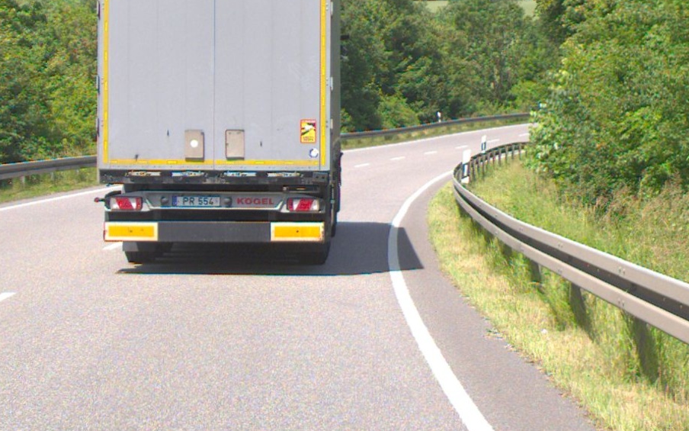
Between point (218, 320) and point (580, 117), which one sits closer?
point (218, 320)

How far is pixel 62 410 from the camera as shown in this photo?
14562 mm

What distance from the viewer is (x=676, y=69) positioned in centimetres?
3604

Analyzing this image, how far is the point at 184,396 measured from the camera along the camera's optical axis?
1528cm

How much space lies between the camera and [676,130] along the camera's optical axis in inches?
1488

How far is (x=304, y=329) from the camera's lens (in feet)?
67.9

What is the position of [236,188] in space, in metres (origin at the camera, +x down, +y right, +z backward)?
(-0.31, -1.26, -30.66)

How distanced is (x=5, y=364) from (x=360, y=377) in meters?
2.47

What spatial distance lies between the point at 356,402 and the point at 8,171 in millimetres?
39383

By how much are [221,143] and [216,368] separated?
1021cm

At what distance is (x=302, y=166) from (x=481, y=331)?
6880 mm

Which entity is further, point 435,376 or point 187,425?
point 435,376

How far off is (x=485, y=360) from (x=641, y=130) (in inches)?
992

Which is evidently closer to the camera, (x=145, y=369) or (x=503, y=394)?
(x=503, y=394)

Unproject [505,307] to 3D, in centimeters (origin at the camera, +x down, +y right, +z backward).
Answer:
(79, 139, -2261)

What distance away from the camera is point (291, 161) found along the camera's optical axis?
27109 millimetres

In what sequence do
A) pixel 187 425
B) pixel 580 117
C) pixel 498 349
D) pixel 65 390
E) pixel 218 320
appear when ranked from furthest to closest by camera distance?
pixel 580 117
pixel 218 320
pixel 498 349
pixel 65 390
pixel 187 425

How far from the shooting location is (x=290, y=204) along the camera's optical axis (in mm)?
27416

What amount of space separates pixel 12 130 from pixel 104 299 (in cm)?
3922

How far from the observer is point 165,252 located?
2956cm

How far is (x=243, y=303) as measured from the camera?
77.9 ft

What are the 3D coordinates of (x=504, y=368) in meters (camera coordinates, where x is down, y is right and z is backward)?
(1.00, 1.05, -17.29)

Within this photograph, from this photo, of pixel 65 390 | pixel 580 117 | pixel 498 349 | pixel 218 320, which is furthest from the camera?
pixel 580 117
